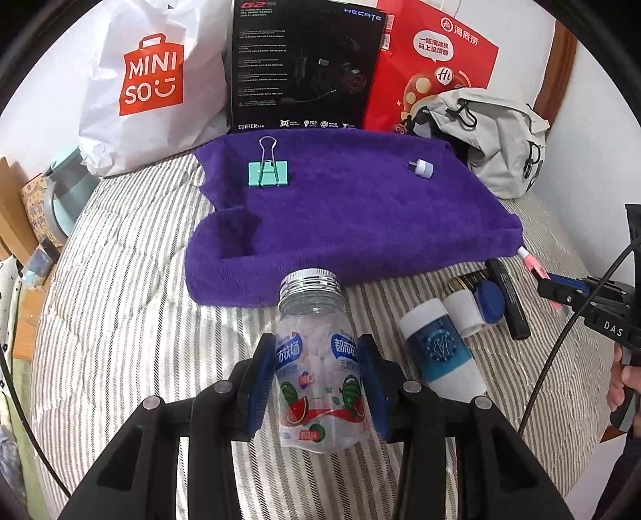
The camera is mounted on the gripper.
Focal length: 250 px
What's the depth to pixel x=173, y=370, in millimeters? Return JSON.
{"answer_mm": 137}

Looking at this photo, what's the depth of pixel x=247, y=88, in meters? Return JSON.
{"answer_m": 0.263}

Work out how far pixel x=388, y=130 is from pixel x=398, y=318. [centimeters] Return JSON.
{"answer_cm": 32.1}

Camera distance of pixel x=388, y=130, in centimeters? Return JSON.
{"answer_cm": 33.9}

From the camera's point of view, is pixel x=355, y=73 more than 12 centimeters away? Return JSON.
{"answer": true}

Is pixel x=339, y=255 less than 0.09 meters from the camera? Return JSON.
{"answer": false}

